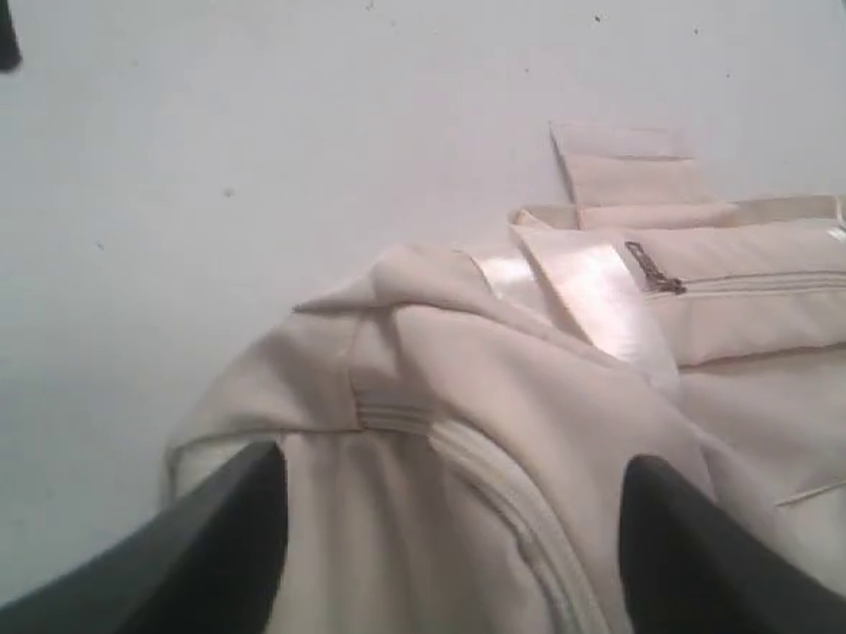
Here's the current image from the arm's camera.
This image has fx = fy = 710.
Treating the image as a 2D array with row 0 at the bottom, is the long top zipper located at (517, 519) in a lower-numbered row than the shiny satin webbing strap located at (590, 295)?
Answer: yes
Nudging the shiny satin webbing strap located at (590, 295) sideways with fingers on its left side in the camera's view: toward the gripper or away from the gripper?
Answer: away from the gripper
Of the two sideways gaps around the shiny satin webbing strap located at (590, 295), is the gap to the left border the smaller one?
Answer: no
